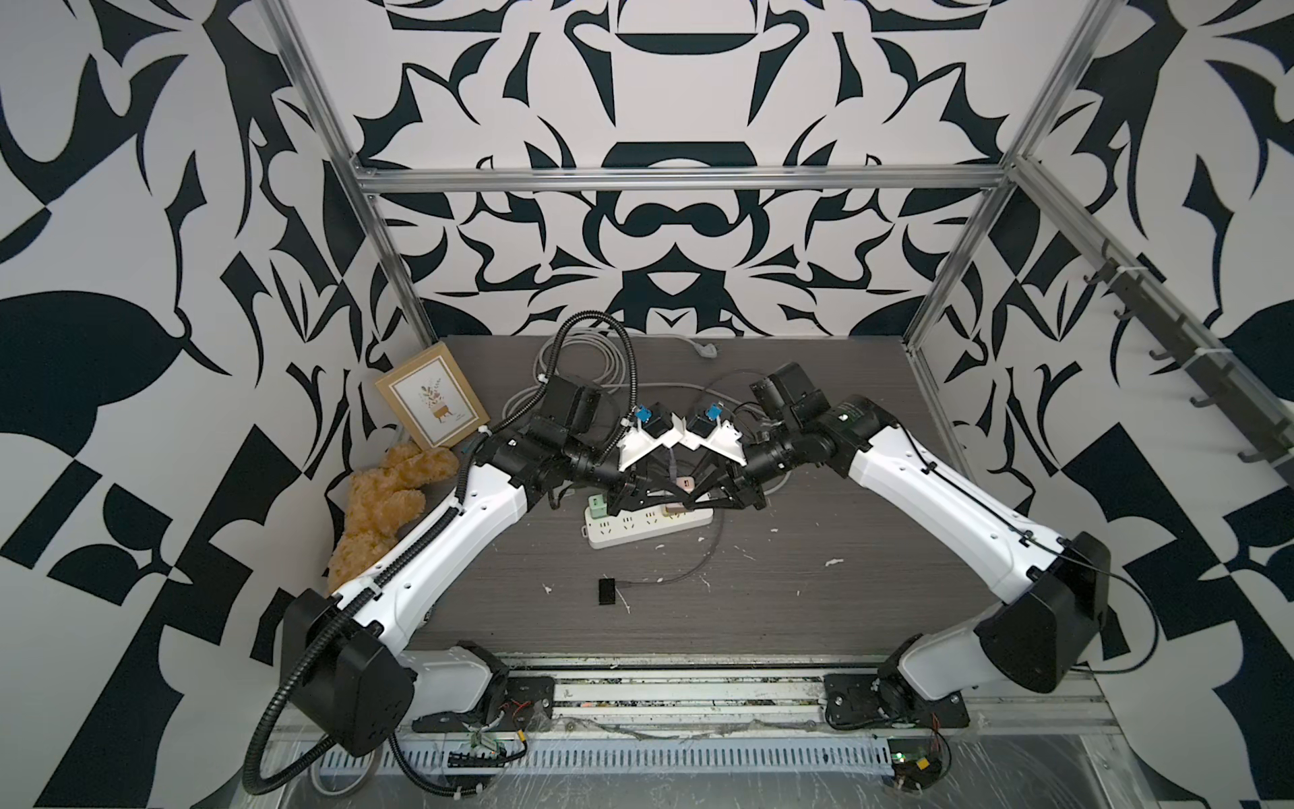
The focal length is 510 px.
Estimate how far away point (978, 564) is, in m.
0.463
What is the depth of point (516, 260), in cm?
109.4
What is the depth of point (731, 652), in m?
0.805
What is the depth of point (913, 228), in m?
1.049
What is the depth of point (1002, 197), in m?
0.960
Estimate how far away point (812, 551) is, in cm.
90.9
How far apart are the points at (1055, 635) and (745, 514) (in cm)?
56.1
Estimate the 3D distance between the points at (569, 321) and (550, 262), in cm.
58.0
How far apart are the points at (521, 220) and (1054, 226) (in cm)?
92.8
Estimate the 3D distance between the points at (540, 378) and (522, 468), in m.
0.118
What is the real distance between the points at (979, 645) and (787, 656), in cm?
37.5
